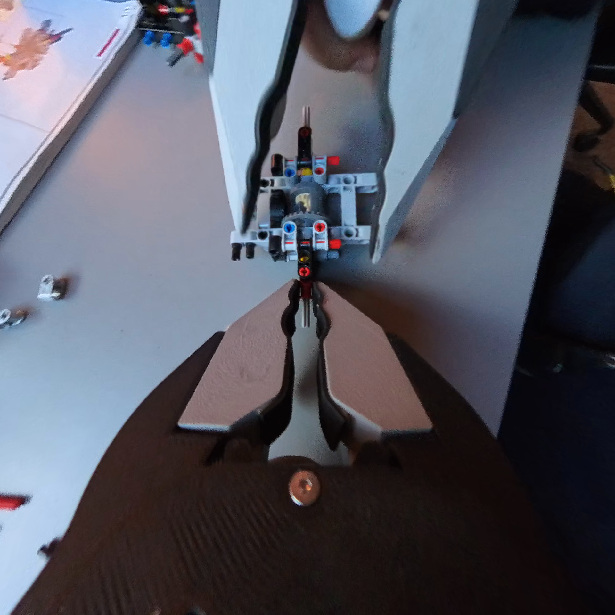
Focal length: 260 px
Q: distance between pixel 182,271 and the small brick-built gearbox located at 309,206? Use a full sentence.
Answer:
The straight-line distance between pixel 182,271 and the small brick-built gearbox located at 309,206 is 0.089m.
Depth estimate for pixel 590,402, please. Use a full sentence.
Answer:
In this image, the depth of pixel 590,402 is roughly 0.154m.
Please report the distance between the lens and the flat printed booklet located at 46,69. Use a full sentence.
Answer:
In camera coordinates, the flat printed booklet located at 46,69 has a depth of 0.204m.
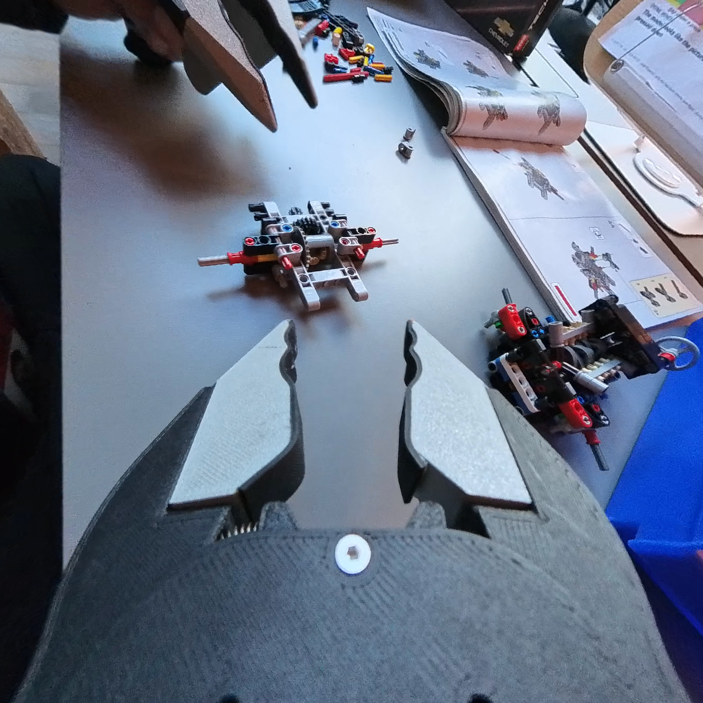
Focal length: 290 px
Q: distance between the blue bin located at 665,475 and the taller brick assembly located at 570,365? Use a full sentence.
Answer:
The straight-line distance between the blue bin located at 665,475 and the taller brick assembly located at 570,365 is 0.076m.
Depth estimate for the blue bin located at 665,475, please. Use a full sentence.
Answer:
In this image, the depth of the blue bin located at 665,475 is roughly 0.169m.
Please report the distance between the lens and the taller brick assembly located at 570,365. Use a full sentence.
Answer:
In camera coordinates, the taller brick assembly located at 570,365 has a depth of 0.192m.
